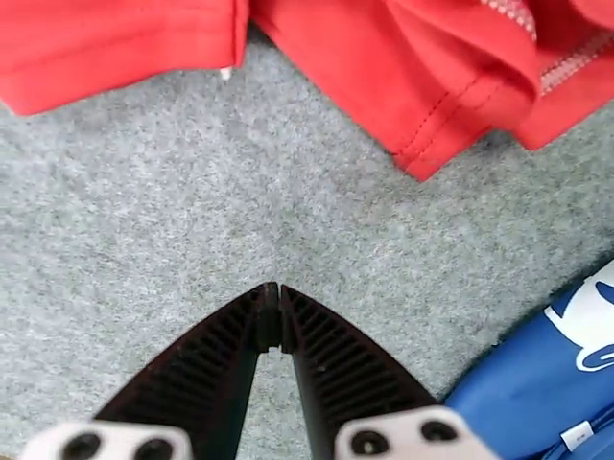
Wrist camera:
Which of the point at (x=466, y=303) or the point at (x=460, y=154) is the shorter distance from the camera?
the point at (x=460, y=154)
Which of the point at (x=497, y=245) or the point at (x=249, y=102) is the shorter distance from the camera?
the point at (x=249, y=102)
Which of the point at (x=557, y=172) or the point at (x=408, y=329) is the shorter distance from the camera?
the point at (x=557, y=172)
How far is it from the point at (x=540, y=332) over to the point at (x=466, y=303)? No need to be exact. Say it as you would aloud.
three centimetres
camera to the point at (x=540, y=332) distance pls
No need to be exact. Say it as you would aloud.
eighteen centimetres
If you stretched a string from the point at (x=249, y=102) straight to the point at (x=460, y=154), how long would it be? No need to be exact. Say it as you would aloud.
eight centimetres
